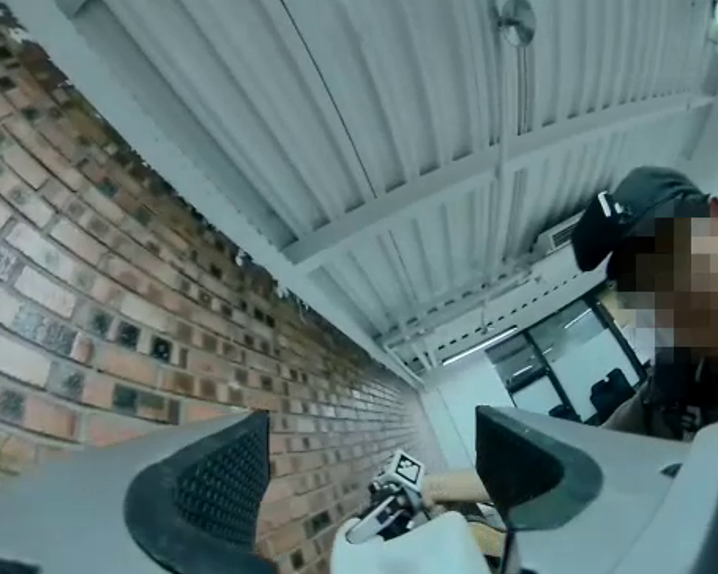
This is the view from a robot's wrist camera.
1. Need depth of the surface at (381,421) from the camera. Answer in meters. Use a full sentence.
In camera coordinates, the surface at (381,421) has a depth of 1.396 meters.
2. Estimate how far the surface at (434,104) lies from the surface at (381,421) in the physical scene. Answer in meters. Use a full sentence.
distance from the surface at (381,421) to the surface at (434,104) is roughly 1.849 meters
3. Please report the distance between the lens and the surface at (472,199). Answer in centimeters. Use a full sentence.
The surface at (472,199) is at a depth of 156.6 centimeters.
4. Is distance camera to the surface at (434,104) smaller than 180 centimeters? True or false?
true
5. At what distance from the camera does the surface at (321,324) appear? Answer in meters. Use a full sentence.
The surface at (321,324) lies at roughly 1.276 meters from the camera.
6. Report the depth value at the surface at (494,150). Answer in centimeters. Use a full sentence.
From the viewpoint of this photo, the surface at (494,150) is 122.5 centimeters away.
